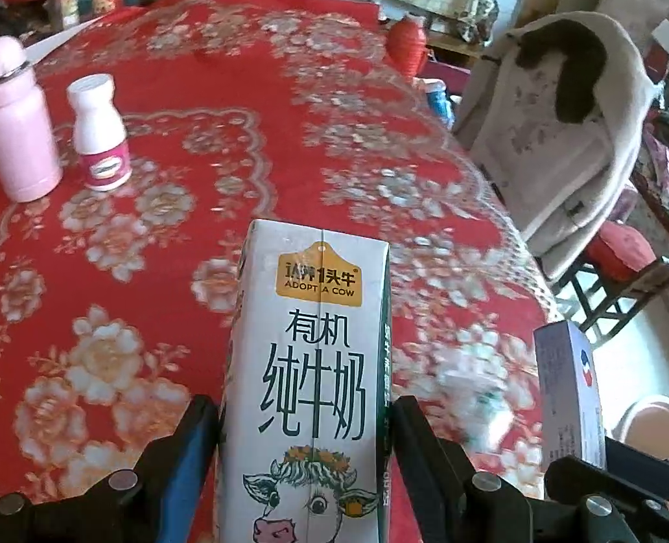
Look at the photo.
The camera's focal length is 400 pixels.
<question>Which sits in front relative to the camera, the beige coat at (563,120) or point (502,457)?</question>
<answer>Point (502,457)</answer>
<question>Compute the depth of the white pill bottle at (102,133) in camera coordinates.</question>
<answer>Around 11.5 in</answer>
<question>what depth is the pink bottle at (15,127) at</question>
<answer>Around 9.7 in</answer>
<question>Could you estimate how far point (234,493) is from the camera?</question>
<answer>Around 3.4 in</answer>
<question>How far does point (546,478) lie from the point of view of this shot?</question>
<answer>Around 4.7 in</answer>
